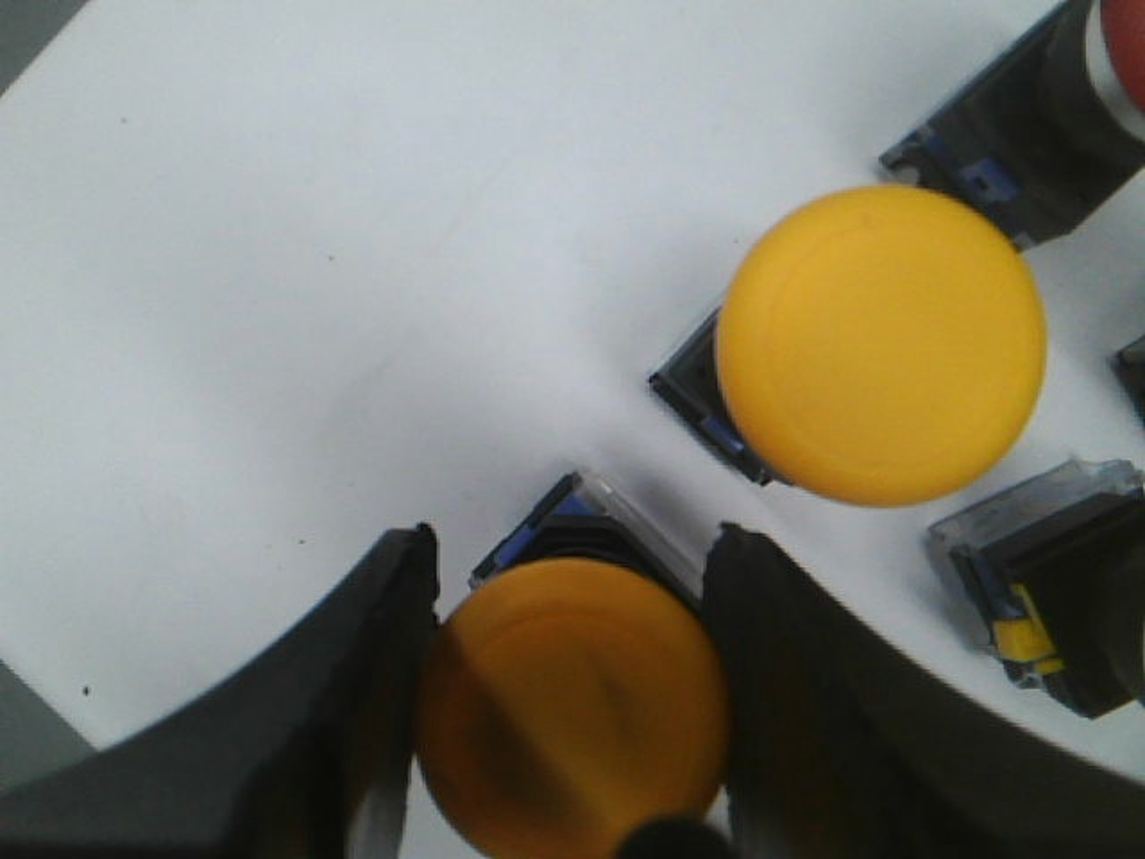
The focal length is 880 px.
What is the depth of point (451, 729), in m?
0.102
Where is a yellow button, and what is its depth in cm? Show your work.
Position in the image: (881, 331)
Edge pixels: (716, 345), (1043, 345)
Span in the image = 1043 - 716 = 327 px
Real span ≈ 3.8 cm
Depth = focal length × real span / span in the image = 880 × 3.8 / 327 = 10.2 cm
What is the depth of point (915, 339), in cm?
10.2
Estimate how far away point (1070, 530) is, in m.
0.147
